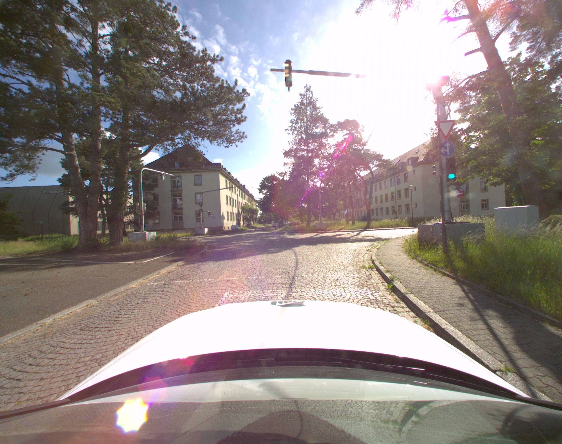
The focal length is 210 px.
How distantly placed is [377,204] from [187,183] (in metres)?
50.7

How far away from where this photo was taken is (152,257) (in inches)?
392

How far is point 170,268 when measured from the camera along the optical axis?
311 inches

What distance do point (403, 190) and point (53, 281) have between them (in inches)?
2162

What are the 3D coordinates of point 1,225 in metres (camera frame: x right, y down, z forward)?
(-36.35, 0.60, 27.00)

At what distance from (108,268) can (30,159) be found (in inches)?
264

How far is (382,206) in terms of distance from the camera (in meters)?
58.8

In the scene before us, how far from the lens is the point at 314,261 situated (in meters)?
7.75

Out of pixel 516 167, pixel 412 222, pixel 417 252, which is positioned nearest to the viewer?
pixel 417 252

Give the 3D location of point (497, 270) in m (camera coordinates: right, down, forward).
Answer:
(3.99, 0.91, 3.95)

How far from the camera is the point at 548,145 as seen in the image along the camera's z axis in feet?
30.5

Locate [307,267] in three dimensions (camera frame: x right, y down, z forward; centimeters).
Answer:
(72, 148, 678)

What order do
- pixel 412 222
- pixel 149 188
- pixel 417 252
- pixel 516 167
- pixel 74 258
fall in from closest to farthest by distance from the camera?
1. pixel 417 252
2. pixel 516 167
3. pixel 74 258
4. pixel 412 222
5. pixel 149 188

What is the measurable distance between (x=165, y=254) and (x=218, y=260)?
4136 mm

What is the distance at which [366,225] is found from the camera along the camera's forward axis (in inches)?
1126

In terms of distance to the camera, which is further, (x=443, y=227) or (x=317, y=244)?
(x=317, y=244)

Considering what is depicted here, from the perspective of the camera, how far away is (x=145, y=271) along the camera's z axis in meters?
7.36

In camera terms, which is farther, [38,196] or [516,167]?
[38,196]

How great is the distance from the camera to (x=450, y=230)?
7.15m

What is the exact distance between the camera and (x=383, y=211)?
5799 cm

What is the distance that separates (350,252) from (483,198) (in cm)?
4888

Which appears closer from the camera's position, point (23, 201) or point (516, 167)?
point (516, 167)

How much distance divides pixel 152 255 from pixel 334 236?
13.5 metres
